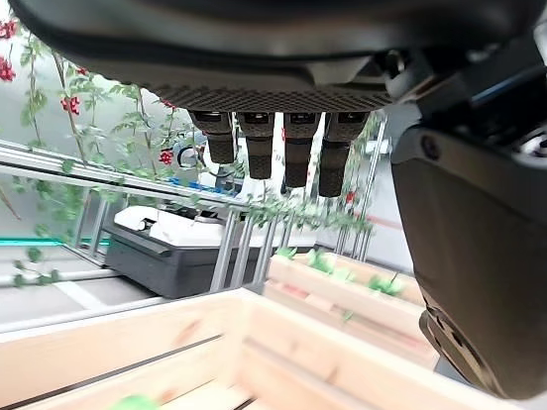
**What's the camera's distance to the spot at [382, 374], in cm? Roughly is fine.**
35 centimetres

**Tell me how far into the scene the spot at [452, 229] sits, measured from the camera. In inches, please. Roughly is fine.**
3 inches

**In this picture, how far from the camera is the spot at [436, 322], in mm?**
91 millimetres

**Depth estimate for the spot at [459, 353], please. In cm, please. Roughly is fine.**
9 centimetres

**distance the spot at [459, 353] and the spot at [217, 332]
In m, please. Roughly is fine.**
0.43 metres

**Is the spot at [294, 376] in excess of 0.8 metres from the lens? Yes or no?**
no

